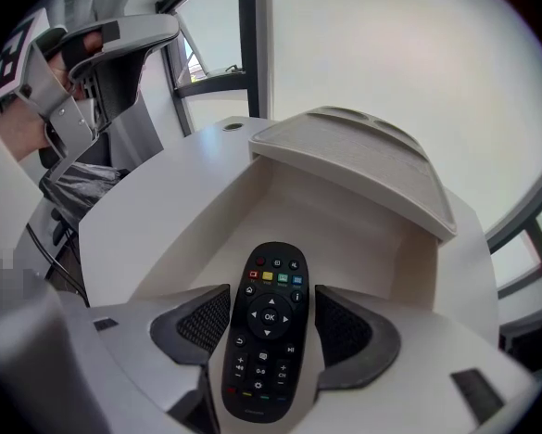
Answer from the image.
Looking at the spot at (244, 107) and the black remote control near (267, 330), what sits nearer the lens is the black remote control near (267, 330).
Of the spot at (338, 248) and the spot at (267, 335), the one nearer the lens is the spot at (267, 335).
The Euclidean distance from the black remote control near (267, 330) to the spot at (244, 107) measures one hundred seven centimetres.
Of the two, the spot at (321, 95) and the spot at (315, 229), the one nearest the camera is the spot at (315, 229).
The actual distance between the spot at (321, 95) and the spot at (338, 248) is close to seventy-four centimetres.
